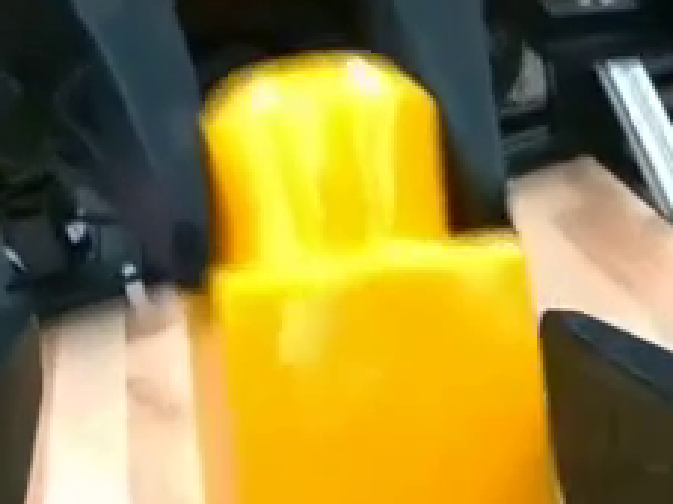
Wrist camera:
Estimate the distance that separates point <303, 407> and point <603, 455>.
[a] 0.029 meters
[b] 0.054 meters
[a]
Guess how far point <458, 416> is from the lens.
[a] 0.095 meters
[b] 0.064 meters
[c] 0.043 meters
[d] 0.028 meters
[a]
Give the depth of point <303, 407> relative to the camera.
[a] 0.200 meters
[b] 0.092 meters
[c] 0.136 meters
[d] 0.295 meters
[b]
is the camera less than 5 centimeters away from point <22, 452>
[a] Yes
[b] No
[b]
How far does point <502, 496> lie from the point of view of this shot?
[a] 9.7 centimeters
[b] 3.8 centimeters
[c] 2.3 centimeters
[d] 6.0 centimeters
[a]
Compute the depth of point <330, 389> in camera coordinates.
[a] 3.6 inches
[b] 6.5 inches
[a]
